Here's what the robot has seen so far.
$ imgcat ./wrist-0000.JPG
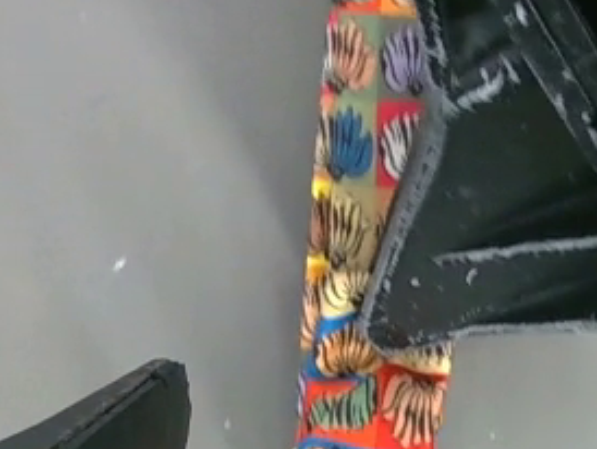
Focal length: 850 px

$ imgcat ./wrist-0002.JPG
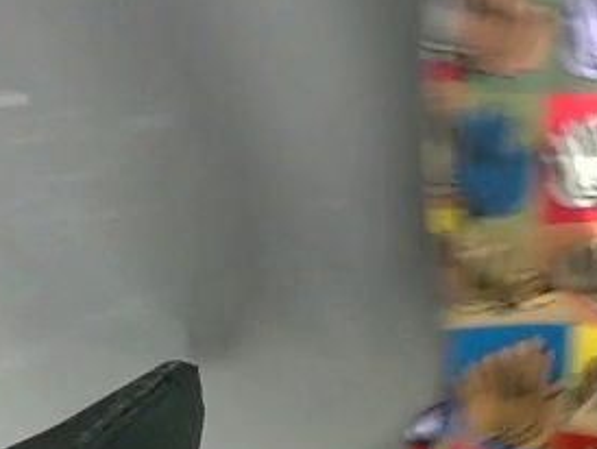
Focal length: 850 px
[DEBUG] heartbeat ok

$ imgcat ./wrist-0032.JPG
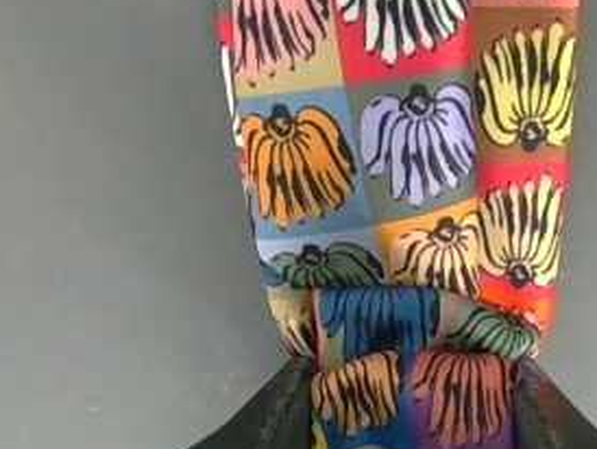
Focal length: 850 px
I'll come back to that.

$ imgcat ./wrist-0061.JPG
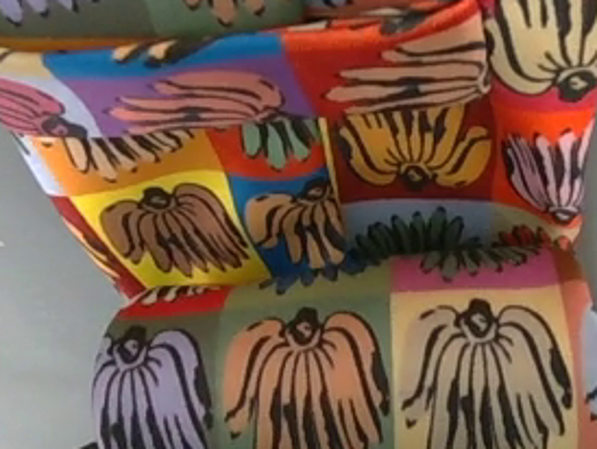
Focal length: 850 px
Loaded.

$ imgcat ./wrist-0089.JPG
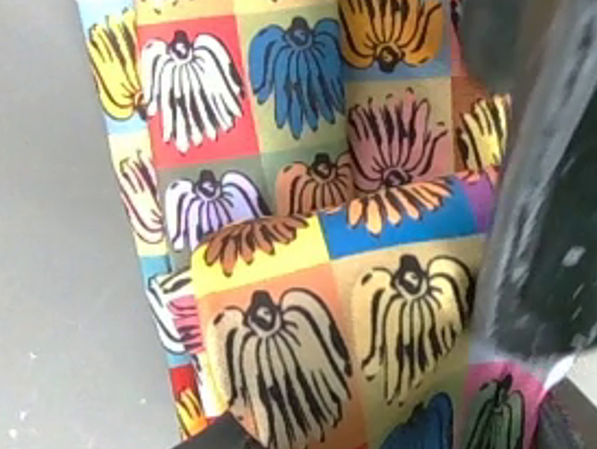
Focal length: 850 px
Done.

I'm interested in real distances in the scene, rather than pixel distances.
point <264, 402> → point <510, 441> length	1.4 in
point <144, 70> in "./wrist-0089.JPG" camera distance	5.8 in
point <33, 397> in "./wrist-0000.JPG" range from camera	9.3 in
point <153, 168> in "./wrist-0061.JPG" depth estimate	3.3 in
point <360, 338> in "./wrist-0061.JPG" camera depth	3.5 in
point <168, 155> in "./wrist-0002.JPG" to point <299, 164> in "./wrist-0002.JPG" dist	0.8 in
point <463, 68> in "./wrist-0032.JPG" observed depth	4.8 in
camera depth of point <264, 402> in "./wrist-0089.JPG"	4.1 in
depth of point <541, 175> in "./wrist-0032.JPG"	5.0 in
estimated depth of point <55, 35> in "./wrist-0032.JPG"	5.4 in
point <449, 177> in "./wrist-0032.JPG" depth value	5.0 in
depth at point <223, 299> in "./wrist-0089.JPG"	4.1 in
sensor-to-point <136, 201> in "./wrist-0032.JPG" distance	5.7 in
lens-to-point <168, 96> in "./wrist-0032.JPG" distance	5.4 in
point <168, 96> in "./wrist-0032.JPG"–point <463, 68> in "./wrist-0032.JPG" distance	1.8 in
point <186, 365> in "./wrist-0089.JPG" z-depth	6.5 in
